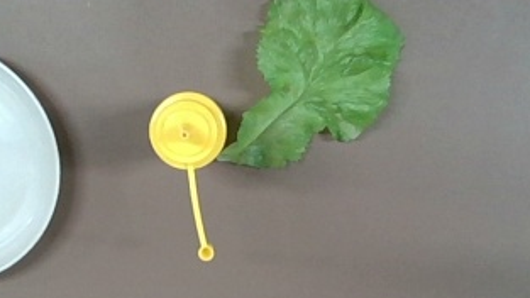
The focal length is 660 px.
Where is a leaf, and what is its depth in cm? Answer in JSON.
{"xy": [327, 46], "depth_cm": 51.6}
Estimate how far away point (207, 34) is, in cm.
52.5
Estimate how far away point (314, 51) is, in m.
0.52
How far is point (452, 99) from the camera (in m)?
0.53
